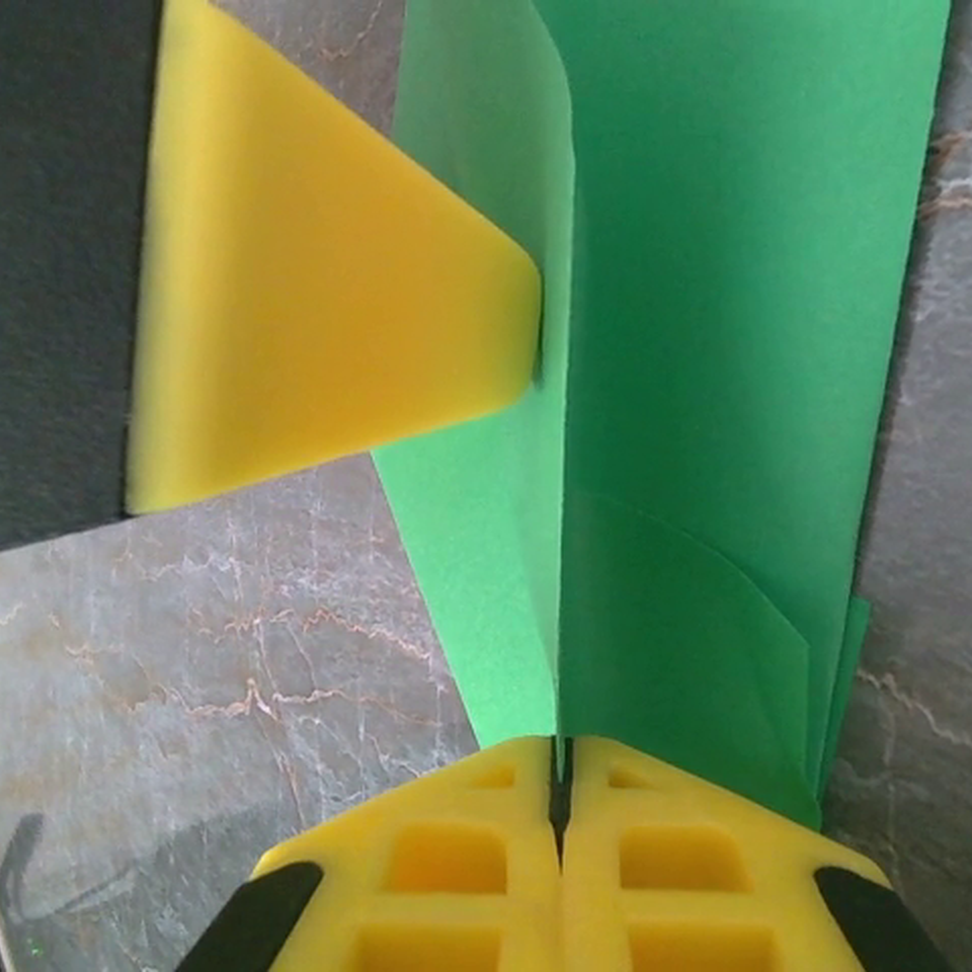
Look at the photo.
What is the projected distance from the fingertips to the paper seen at (723, 304) along the approach direction in mm? A rough figure will do. Digits only. 20
distance left right from fingers to the paper seen at (723, 304) in mm? A rough figure will do. Digits only. Count left as positive. -17
